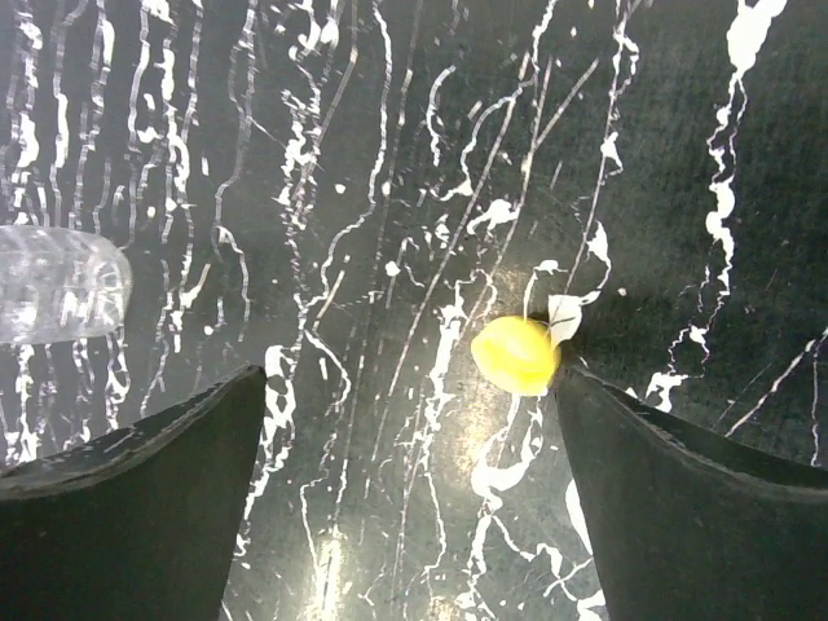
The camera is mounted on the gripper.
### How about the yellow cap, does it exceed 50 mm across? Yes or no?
No.

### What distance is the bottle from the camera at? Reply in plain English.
Approximately 304 mm.

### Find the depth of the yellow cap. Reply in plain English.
Somewhere near 185 mm.

